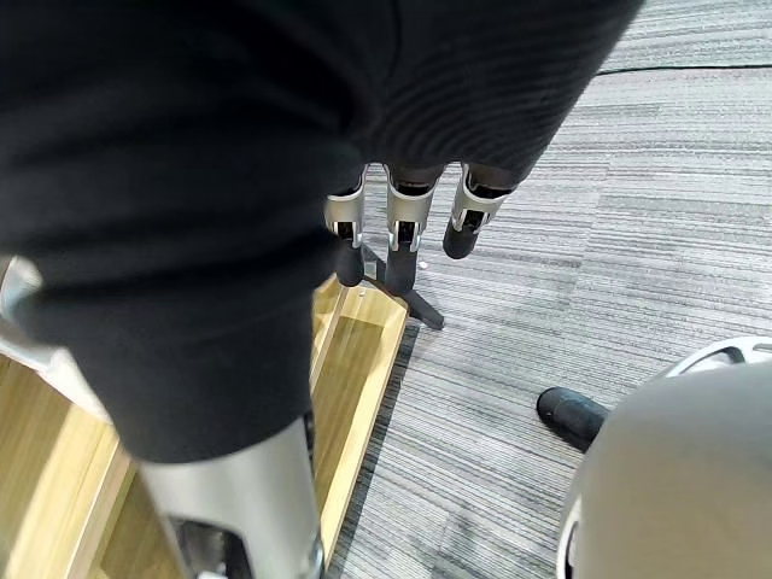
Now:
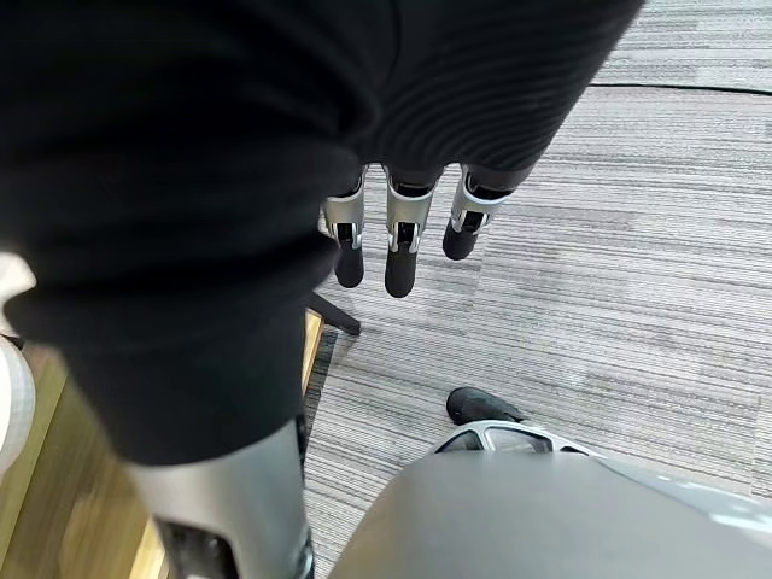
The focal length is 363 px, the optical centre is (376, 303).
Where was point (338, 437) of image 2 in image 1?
[416, 430]
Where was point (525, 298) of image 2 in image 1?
[633, 298]
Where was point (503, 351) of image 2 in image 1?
[604, 355]
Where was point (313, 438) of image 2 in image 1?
[390, 429]
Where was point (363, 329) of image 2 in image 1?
[446, 325]
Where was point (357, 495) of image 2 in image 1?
[434, 490]
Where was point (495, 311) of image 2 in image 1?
[596, 311]
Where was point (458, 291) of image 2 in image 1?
[554, 288]
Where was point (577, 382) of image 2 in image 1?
hidden
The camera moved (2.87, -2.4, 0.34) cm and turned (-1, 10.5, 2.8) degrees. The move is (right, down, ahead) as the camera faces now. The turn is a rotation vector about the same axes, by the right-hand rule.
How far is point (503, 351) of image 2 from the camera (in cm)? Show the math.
Match in image 1: (604, 355)
Lens distortion: small
Corrected for the turn = (604, 355) rotated by (1, -10.5, -2.8) degrees = (521, 336)
Disparity in x = 521 - 503 = 18 px
Pixels from centre = 521 - 376 = 145 px
Depth = (focal length * move right - pixels from centre * move ahead) / disparity = (363 * 2.87 - 145 * 0.34) / 18 = (1041.81 - 49.3) / 18 = 992.51 / 18 = 55.1 cm
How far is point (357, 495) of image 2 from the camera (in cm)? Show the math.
Match in image 1: (434, 490)
Lens distortion: small
Corrected for the turn = (434, 490) rotated by (1, -10.5, -2.8) degrees = (375, 478)
Disparity in x = 375 - 357 = 18 px
Pixels from centre = 375 - 376 = -1 px
Depth = (focal length * move right - pixels from centre * move ahead) / disparity = (363 * 2.87 - (-1) * 0.34) / 18 = (1041.81 - (-0.34)) / 18 = 1042.15 / 18 = 57.9 cm
